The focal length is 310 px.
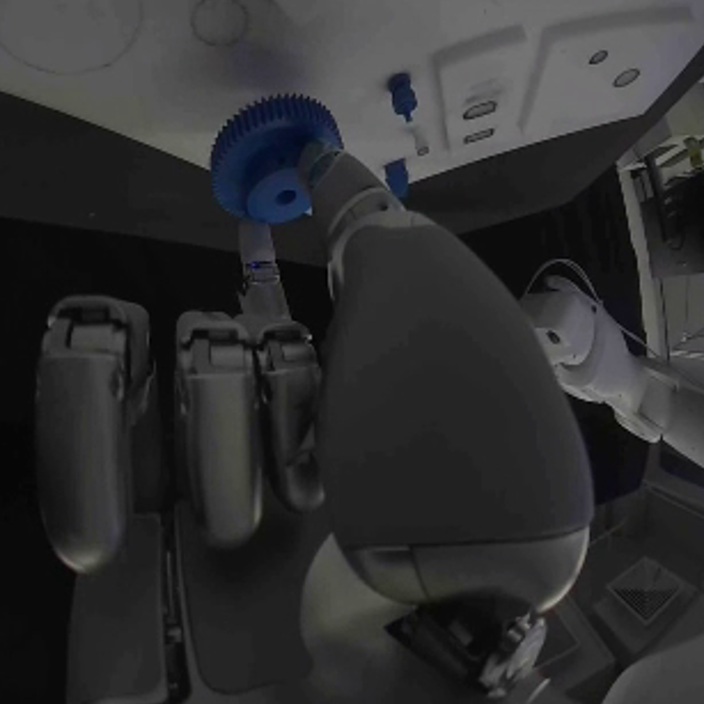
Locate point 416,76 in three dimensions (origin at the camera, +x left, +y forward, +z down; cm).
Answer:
(-3.9, 14.1, -12.2)

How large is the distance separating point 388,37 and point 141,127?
0.136 meters

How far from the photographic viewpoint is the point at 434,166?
27.1 centimetres

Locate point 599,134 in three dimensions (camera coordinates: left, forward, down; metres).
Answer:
(-0.282, 0.241, -0.178)

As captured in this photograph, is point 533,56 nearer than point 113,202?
Yes

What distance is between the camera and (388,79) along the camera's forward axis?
13.9 centimetres

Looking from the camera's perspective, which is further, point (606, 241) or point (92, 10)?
point (606, 241)

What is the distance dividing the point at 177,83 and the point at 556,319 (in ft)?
1.205

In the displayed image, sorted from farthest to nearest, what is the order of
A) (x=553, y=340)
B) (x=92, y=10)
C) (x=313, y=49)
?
(x=553, y=340) → (x=313, y=49) → (x=92, y=10)

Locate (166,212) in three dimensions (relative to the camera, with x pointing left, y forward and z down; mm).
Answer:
(168, 231, -96)

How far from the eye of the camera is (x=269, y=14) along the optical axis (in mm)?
85

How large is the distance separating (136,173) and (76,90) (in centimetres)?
8.5

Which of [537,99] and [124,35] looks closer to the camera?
[124,35]

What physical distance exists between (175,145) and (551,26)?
22.4 cm

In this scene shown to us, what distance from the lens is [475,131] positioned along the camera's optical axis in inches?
7.78

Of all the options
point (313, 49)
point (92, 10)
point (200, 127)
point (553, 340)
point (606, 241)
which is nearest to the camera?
point (92, 10)

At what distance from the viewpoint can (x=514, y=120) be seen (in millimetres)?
200

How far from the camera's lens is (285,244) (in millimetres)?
430

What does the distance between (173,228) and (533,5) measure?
12.89 inches

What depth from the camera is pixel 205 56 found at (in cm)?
9.4

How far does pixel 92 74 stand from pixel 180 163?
0.092 metres

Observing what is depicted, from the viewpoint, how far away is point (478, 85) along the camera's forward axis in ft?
0.471

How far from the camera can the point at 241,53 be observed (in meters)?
0.100
